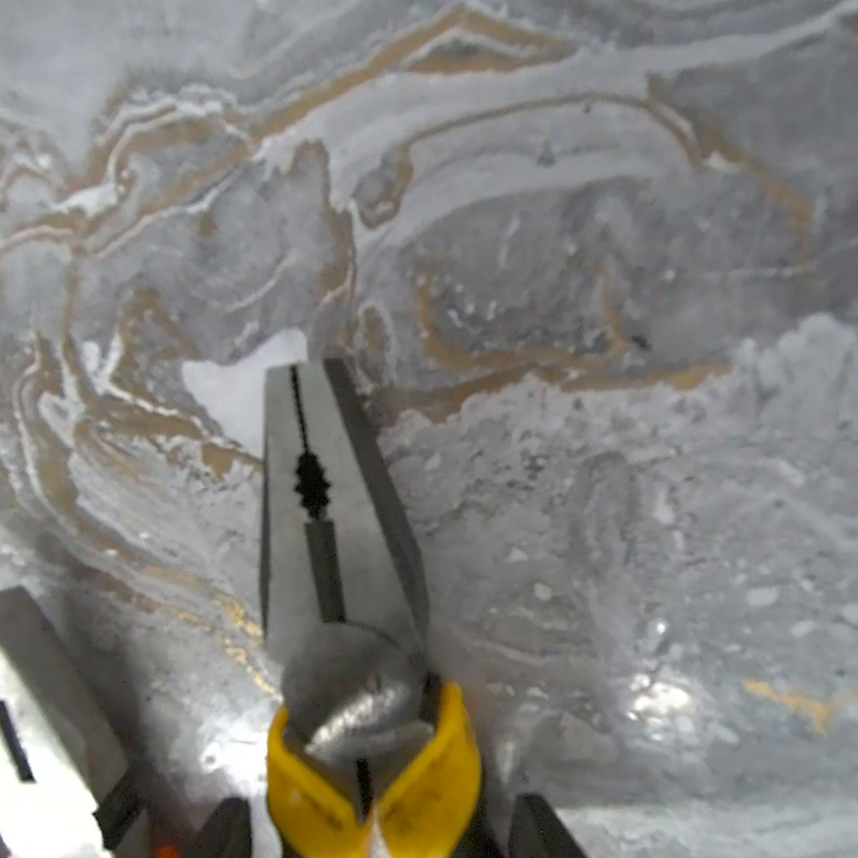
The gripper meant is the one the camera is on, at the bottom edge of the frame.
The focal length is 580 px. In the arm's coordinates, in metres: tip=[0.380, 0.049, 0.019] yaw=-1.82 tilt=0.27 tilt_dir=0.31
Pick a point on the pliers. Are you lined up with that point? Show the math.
Pliers: at (374, 749)
Where the gripper would land: (389, 833)
Error right in the picture: about -0.002 m
Error up in the picture: about 0.020 m
Picture right, in the arm's axes = (cos(yaw), sin(yaw)) = (cos(-1.82), sin(-1.82)) = (-0.247, -0.969)
Picture up, in the arm's axes = (-sin(yaw), cos(yaw)) = (0.969, -0.247)
Move = error right * picture right + error up * picture up = -0.002 * (-0.247, -0.969) + 0.020 * (0.969, -0.247) = (0.020, -0.003) m
Goal = tip + move = (0.380, 0.049) + (0.020, -0.003) = (0.400, 0.046) m
Length of the move = sqrt(0.020^2 + (-0.003)^2) = 0.02022 m
Lined up (within 0.02 m)? 0.02022 >= 0.02, so no
